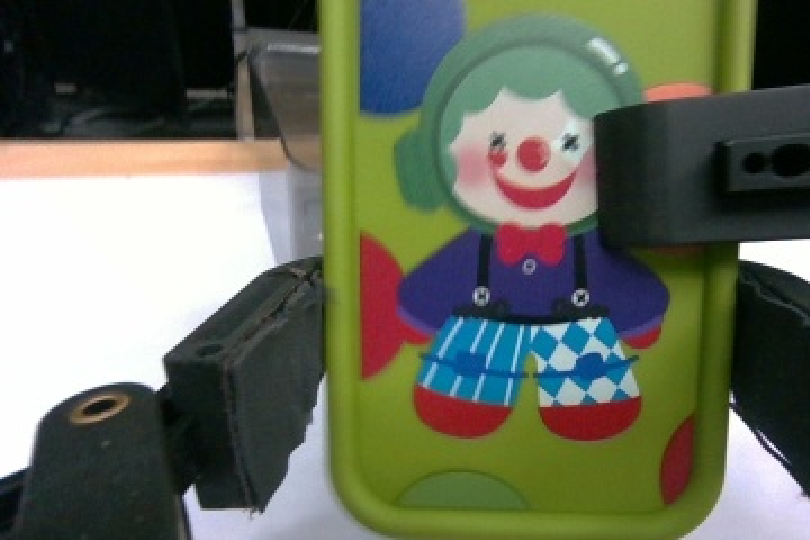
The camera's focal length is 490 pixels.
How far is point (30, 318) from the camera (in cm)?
22.2
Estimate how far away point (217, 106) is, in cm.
174.3
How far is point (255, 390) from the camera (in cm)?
6.9
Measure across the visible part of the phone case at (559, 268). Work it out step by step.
Physical span ≈ 7.8 cm
Edge pixels: (327, 268), (734, 268)
Apparent span = 734 − 327 = 407 px
